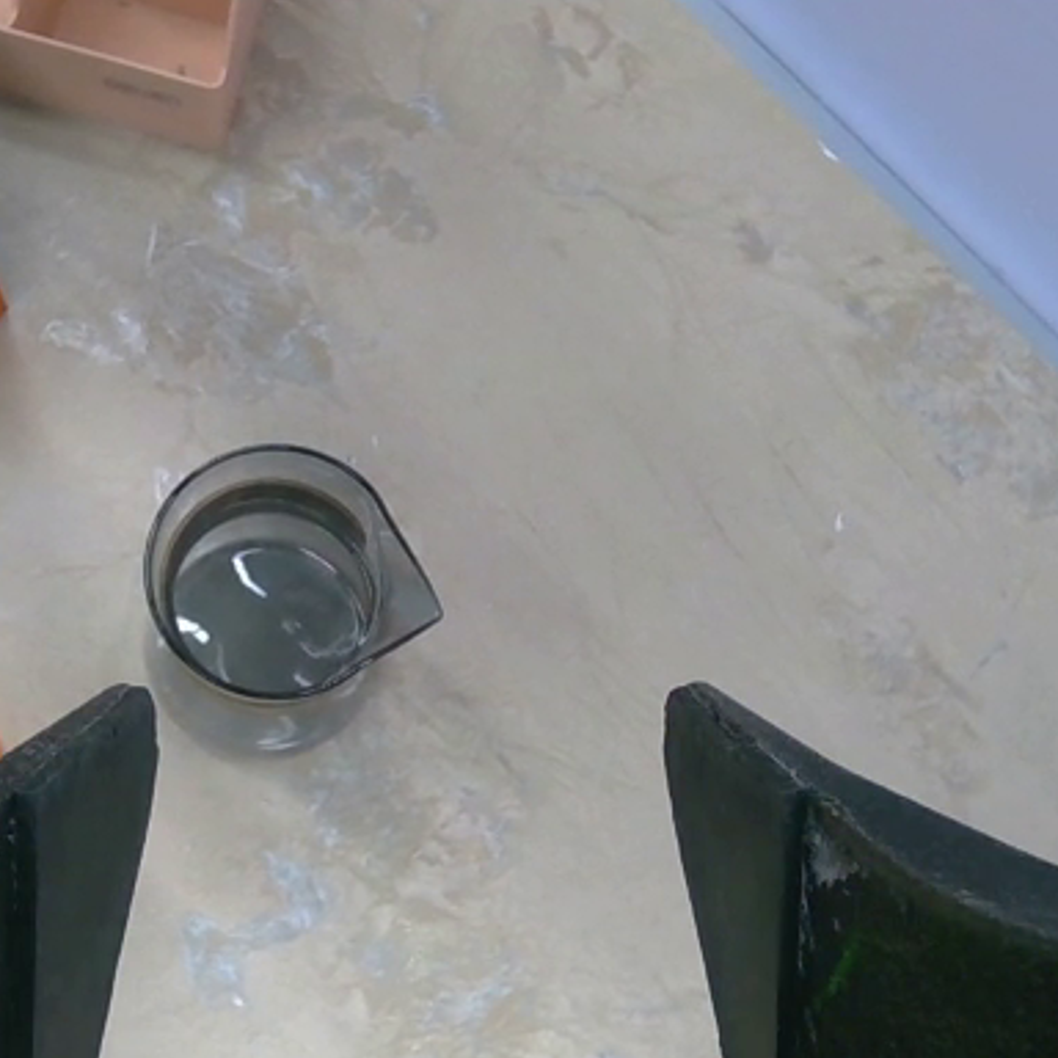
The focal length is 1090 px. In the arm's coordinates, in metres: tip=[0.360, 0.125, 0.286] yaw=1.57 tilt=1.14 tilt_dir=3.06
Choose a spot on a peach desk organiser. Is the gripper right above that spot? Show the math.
Peach desk organiser: pixel (114, 17)
Going straight down, the gripper lands at: (291, 799)
Error right in the image ~ -0.085 m
Error up in the image ~ 0.331 m
Image right, in the arm's axes = (cos(yaw), sin(yaw)) = (cos(1.57), sin(1.57)) = (0.001, 1.000)
Image up, in the arm's axes = (-sin(yaw), cos(yaw)) = (-1.000, 0.001)
Move = error right * image right + error up * image up = -0.085 * (0.001, 1.000) + 0.331 * (-1.000, 0.001) = (-0.331, -0.085) m
Goal = tip + move = (0.360, 0.125) + (-0.331, -0.085) = (0.029, 0.040) m
Distance to move = sqrt((-0.331)**2 + (-0.085)**2) = 0.342 m
Lined up (within 0.02 m)? 0.342 >= 0.02, so no
